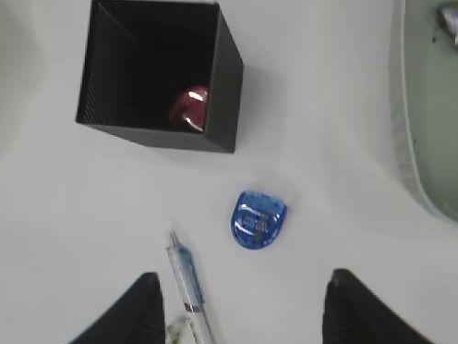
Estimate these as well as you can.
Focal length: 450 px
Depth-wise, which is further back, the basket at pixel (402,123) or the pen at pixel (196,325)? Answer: the pen
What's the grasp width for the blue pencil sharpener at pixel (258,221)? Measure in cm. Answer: 3.7 cm
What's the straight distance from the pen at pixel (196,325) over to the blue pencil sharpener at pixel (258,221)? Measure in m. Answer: 0.090 m
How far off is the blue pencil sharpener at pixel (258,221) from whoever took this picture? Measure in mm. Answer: 324 mm
